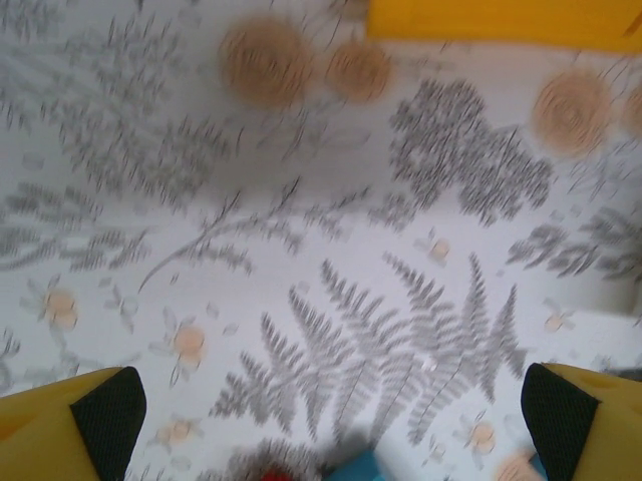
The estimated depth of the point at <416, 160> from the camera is 182 mm.
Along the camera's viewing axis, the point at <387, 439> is 196 mm out.
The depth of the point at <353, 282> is 185 mm.
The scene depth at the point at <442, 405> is 197 mm.
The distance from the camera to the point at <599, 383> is 77 mm.
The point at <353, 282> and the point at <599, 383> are 116 mm apart.
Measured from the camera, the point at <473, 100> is 182 mm away.
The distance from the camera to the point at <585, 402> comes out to 72 mm.
